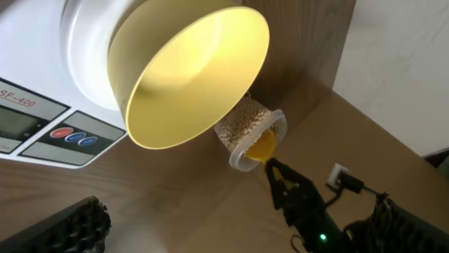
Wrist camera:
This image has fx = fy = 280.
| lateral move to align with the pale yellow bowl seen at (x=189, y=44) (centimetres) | left by 4.0 |
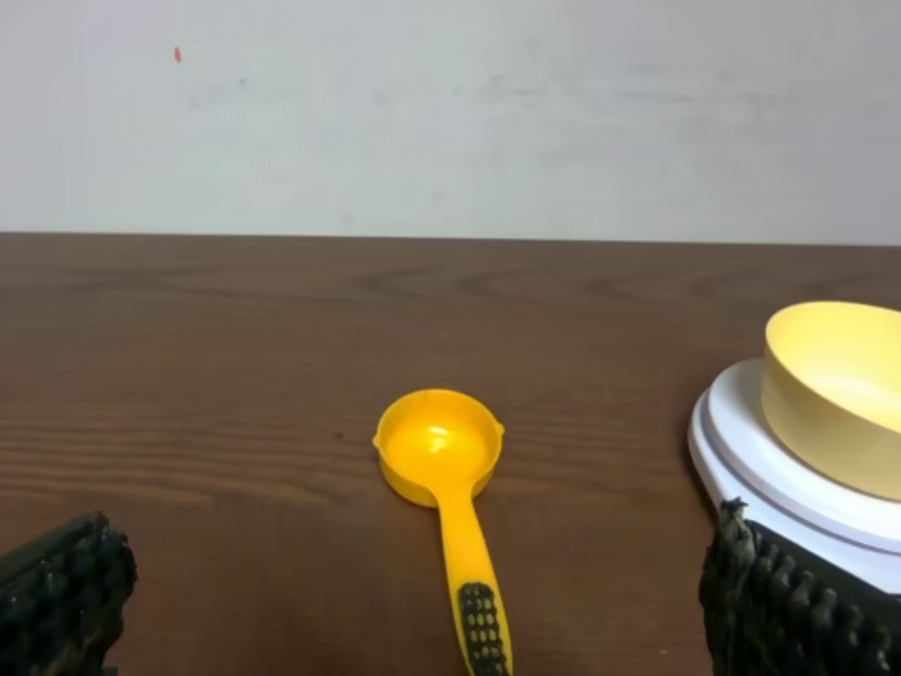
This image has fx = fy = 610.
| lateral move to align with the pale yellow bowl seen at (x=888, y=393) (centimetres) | right by 25.3 |
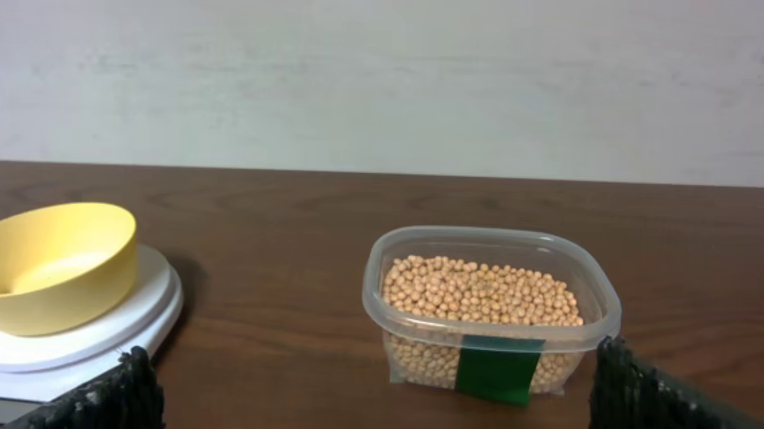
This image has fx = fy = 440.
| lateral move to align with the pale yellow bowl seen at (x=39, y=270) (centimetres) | left by 25.7 |
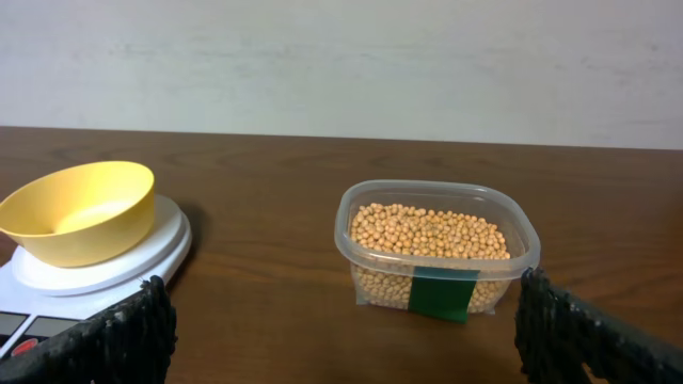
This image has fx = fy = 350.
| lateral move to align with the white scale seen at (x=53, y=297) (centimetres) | left by 23.5 |
